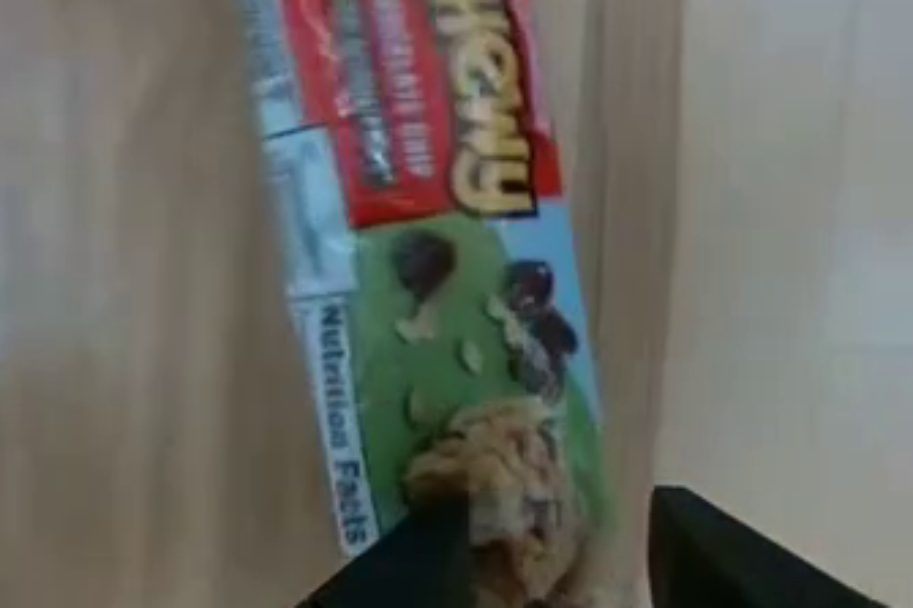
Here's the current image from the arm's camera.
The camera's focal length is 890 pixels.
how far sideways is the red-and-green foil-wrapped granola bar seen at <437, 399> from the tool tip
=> left by 1.6 centimetres
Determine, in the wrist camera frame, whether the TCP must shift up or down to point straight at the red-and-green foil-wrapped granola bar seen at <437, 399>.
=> up
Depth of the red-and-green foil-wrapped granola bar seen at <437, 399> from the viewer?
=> 10.4 centimetres
